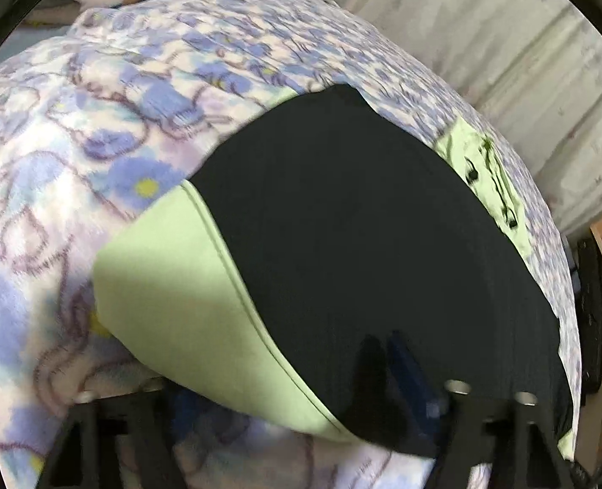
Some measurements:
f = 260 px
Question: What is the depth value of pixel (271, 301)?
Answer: Depth: 10.4 centimetres.

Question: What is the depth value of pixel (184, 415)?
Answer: Depth: 8.1 centimetres.

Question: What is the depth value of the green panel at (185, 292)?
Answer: Depth: 8.7 centimetres.

